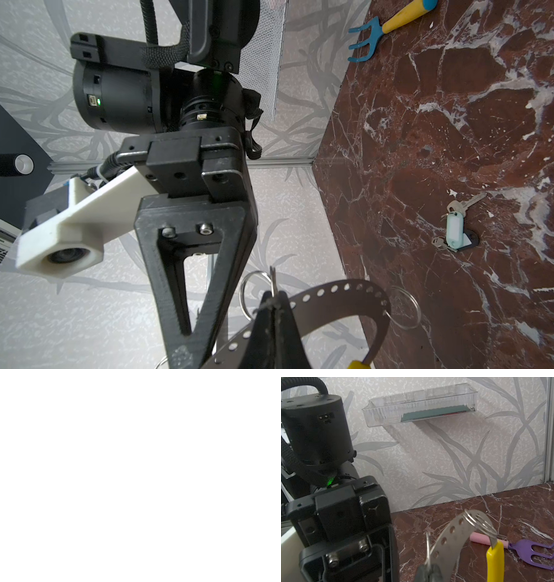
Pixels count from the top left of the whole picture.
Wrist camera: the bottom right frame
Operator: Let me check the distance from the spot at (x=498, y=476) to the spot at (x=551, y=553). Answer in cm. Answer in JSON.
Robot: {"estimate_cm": 36.3}
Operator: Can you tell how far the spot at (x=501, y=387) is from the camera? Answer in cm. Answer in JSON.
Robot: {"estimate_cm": 63.6}
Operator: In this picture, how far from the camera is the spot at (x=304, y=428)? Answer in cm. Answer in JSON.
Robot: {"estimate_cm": 16.2}
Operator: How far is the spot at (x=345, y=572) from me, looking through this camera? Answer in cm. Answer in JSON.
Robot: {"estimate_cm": 13.9}
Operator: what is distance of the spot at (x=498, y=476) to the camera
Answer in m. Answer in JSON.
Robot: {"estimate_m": 0.774}
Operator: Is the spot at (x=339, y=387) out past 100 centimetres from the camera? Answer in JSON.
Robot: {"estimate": false}
